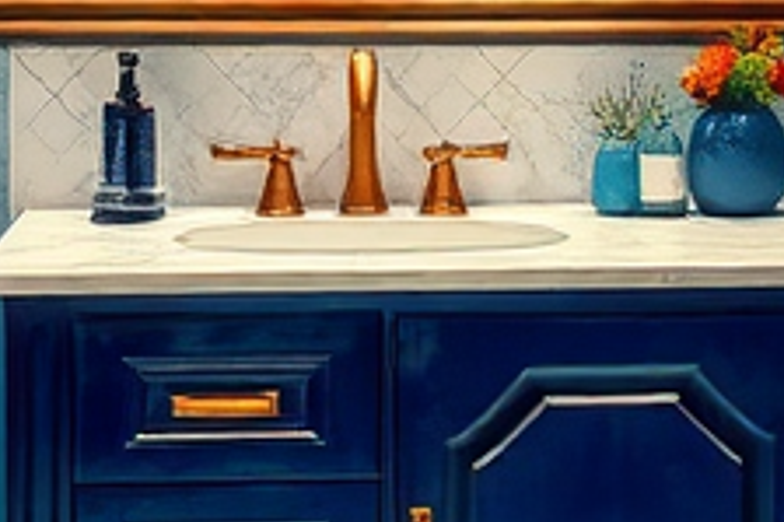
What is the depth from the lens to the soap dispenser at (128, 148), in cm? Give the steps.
Opposite edges: (128, 51), (128, 224)
Actual size across the line of sight: about 21.7 cm
Apparent size = 224 - 51 = 173 px
Focal length: about 2590 px
Depth = focal length * actual size / apparent size = 2590 * 21.7 / 173 = 324.9 cm
